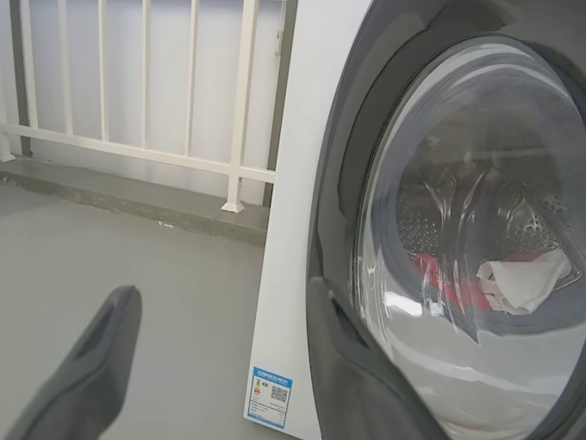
depth from camera for pixel x=233, y=4
Use meters.
~1.11 m
Who's farther from the camera here, pixel x=139, y=62 or pixel x=168, y=293?
pixel x=139, y=62
Judging from the image, how far is pixel x=358, y=97 from pixel x=168, y=293, in meters?
~0.75 m
